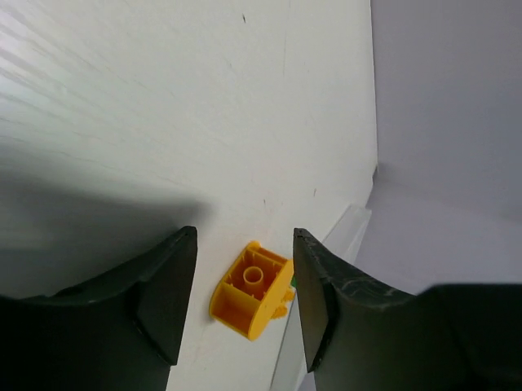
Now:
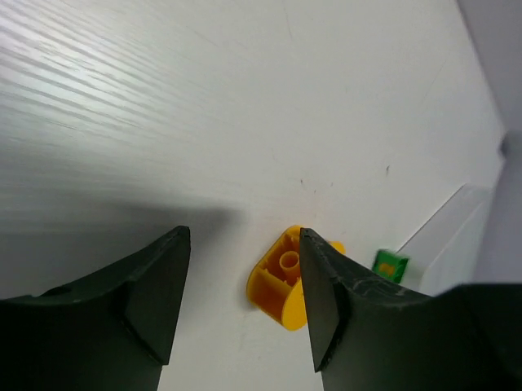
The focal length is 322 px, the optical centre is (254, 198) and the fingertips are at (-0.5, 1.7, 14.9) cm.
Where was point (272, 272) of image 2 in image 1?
[236, 286]
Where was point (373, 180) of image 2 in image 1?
[306, 200]
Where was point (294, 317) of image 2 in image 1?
[257, 327]
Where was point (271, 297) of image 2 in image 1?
[228, 311]
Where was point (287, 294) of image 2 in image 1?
[255, 305]
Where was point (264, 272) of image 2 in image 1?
[229, 286]
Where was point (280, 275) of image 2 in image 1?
[245, 289]
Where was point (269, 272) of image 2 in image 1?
[234, 286]
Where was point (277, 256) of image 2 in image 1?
[239, 272]
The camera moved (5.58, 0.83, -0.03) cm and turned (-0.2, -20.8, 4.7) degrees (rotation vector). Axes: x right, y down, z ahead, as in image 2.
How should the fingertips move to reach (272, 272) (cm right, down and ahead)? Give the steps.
In image 1: (236, 286)
Lens distortion: small
With the camera's turn undone = (236, 286) rotated by (0.2, 20.8, -4.7) degrees = (364, 286)
Disparity in x = 364 - 272 = 92 px
Pixels from centre = 364 - 254 = 110 px
Depth = (focal length · move right - pixels from centre · move ahead) / disparity = (322 · 5.58 - 110 · (-0.03)) / 92 = (1796.76 - (-3.3)) / 92 = 1800.06 / 92 = 19.6 cm
Right of the camera = (x - centre x) · depth / focal length = (272 - 254) · 19.6 / 322 = 1.1 cm
Down from the camera = (y - centre y) · depth / focal length = (272 - 198) · 19.6 / 322 = 4.5 cm
Offset = (right, down, depth) - fingertips = (1.1, 4.5, 19.6) - (-0.5, 1.7, 14.9) = (1.6, 2.8, 4.7) cm
Is that point where the fingertips would close? no
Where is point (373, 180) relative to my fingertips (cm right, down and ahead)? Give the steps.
In image 1: (306, 200)
Lens distortion: small
With the camera's turn undone = (306, 200) rotated by (0.2, 20.8, -4.7) degrees = (439, 189)
Disparity in x = 439 - 373 = 66 px
Pixels from centre = 439 - 254 = 185 px
Depth = (focal length · move right - pixels from centre · move ahead) / disparity = (322 · 5.58 - 185 · (-0.03)) / 66 = (1796.76 - (-5.55)) / 66 = 1802.31 / 66 = 27.3 cm
Right of the camera = (x - centre x) · depth / focal length = (373 - 254) · 27.3 / 322 = 10.1 cm
Down from the camera = (y - centre y) · depth / focal length = (180 - 198) · 27.3 / 322 = -1.5 cm
Offset = (right, down, depth) - fingertips = (10.1, -1.5, 27.3) - (-0.5, 1.7, 14.9) = (10.6, -3.2, 12.4) cm
Is that point where the fingertips would close? no
